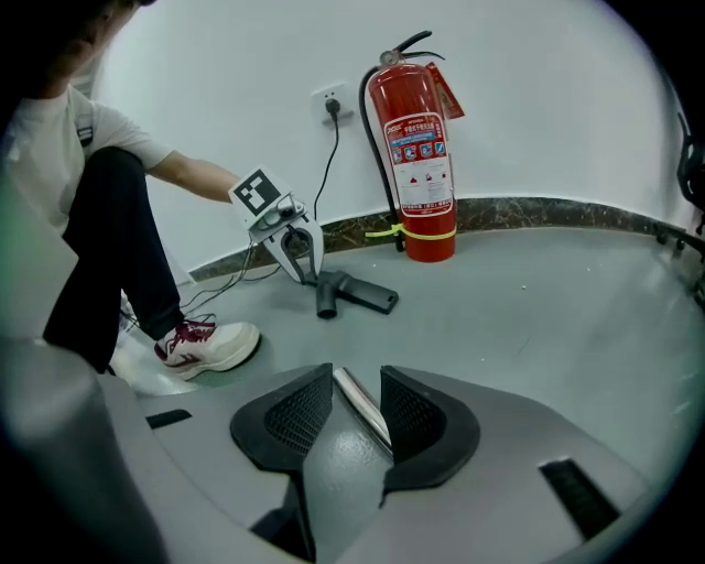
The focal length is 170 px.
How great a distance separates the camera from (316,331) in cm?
30.8

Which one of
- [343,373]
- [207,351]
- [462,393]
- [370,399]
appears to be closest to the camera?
[462,393]

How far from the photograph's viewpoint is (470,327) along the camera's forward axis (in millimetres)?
227

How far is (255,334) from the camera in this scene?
0.312m

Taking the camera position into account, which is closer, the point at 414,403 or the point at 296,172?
the point at 414,403

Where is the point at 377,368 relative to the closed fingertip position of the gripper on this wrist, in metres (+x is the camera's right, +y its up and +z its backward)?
(0.041, -0.069, -0.116)

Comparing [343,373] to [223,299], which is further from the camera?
[223,299]

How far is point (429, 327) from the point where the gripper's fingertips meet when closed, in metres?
0.195

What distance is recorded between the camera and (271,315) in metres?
0.381

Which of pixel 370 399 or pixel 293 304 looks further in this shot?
pixel 293 304

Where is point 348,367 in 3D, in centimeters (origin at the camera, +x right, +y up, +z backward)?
(-0.8, -12.6, -23.5)

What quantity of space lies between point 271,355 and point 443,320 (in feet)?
1.046

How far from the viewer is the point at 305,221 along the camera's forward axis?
272mm

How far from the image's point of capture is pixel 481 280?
0.291m

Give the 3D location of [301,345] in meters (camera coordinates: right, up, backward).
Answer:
(-0.097, -0.114, -0.290)

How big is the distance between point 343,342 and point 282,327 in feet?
0.495

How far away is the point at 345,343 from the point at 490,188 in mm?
542

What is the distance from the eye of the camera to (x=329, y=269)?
48.2 cm

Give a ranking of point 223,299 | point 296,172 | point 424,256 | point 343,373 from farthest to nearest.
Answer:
point 223,299 > point 296,172 > point 424,256 > point 343,373

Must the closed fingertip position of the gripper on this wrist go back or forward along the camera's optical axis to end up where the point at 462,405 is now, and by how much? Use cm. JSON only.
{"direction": "back", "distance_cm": 5.3}

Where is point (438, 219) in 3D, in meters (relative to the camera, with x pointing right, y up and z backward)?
(0.182, 0.137, -0.319)

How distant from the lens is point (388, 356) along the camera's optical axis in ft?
0.766

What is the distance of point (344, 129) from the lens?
33.5 cm

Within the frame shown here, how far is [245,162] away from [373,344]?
652 millimetres

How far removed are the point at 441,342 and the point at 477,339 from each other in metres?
0.057

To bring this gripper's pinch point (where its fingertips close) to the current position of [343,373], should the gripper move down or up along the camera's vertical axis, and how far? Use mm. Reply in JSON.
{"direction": "down", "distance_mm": 76}

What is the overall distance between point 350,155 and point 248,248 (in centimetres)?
53.1
